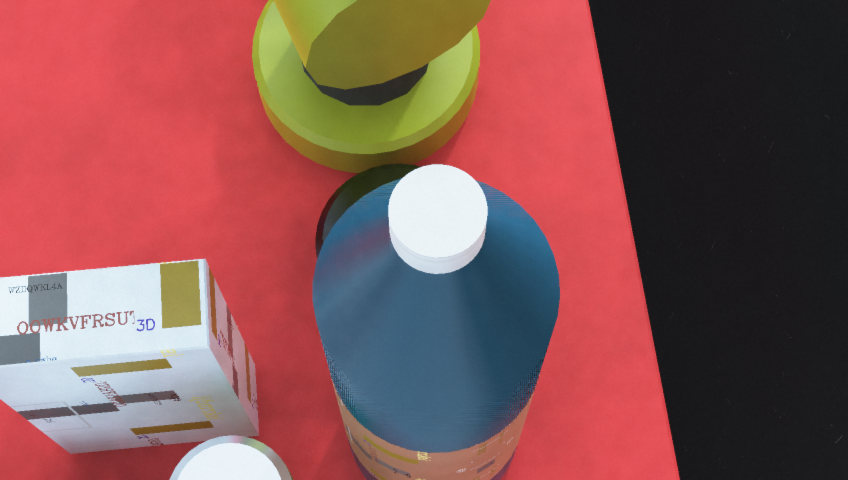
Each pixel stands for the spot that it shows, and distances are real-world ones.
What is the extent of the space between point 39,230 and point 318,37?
9.09 inches

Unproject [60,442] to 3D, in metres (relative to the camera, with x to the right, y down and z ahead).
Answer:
(-0.178, 0.099, 0.681)

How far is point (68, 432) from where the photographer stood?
2.173 ft

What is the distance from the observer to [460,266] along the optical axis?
0.43 metres

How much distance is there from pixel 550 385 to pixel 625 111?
0.67 metres

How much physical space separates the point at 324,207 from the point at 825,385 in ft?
1.09

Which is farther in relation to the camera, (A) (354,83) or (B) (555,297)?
(A) (354,83)

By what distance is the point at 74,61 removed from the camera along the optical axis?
2.568 ft

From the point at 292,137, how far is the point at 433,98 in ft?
0.26

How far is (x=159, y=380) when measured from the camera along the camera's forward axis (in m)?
0.59

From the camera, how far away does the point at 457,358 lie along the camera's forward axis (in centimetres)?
46.3

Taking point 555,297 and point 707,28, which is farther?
point 707,28

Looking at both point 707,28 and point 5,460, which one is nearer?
point 5,460

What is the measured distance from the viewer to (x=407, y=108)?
0.73 metres

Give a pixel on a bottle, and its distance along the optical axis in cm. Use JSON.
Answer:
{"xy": [435, 324], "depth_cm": 45.1}

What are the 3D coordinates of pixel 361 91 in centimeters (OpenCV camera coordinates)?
(-3.2, -7.7, 71.9)

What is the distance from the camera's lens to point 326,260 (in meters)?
0.49

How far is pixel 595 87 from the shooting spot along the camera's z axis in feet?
2.55
